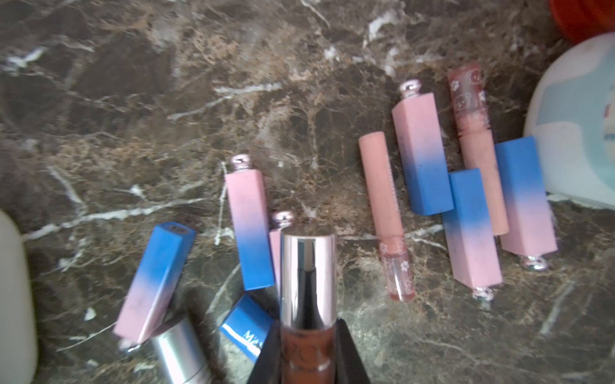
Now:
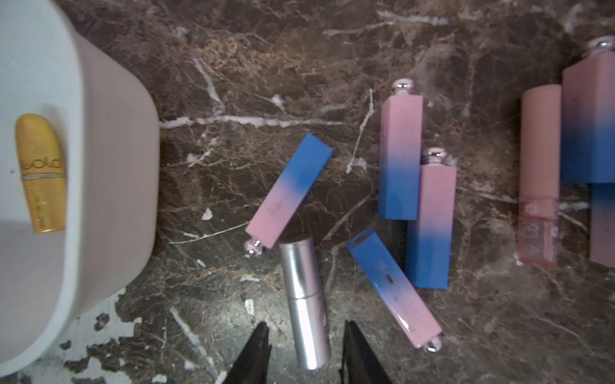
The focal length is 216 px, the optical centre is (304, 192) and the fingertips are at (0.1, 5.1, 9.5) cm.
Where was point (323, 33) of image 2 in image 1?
[168, 119]
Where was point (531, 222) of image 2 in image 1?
[385, 259]
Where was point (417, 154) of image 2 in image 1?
[261, 224]
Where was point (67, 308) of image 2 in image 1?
out of view
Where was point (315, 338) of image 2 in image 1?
out of view
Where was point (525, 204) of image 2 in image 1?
[379, 243]
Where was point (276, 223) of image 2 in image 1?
[140, 319]
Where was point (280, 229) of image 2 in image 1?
[145, 324]
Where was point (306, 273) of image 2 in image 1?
[184, 356]
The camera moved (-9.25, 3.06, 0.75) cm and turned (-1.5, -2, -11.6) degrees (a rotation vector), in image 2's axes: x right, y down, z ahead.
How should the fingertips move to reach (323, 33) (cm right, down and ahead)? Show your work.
In image 1: (168, 119)
Lens distortion: small
Without the rotation = (168, 119) rotated by (1.5, 2, 11.6) degrees = (195, 89)
Shift in x = 195 - 323 = -128 px
Pixels from centre = 195 - 304 = -109 px
Depth = (focal length * move right - pixels from centre * move ahead) / shift = (216 * (-9.25) - (-109) * 0.75) / (-128) = (-1998 - (-81.75)) / (-128) = -1916.25 / (-128) = 15.0 cm
Right of the camera ≈ 1.3 cm
Down from the camera ≈ -10.3 cm
From the fingertips = (right, down, depth) - fingertips = (1.3, -10.3, 15.0) - (0.1, 5.1, 9.5) = (1.2, -15.4, 5.5) cm
Between the fingers? no
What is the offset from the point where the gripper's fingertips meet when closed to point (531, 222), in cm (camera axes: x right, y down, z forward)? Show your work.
In image 1: (385, 259)
Lens distortion: small
Without the rotation = (385, 259) rotated by (1.5, 2, 11.6) degrees = (378, 269)
Shift in x = 378 - 531 = -153 px
Pixels from centre = 378 - 304 = 74 px
Depth = (focal length * move right - pixels from centre * move ahead) / shift = (216 * (-9.25) - 74 * 0.75) / (-153) = (-1998 - 55.5) / (-153) = -2053.5 / (-153) = 13.4 cm
Right of the camera ≈ 14.1 cm
Down from the camera ≈ 1.7 cm
From the fingertips = (right, down, depth) - fingertips = (14.1, 1.7, 13.4) - (0.1, 5.1, 9.5) = (14.0, -3.4, 3.9) cm
Between the fingers? no
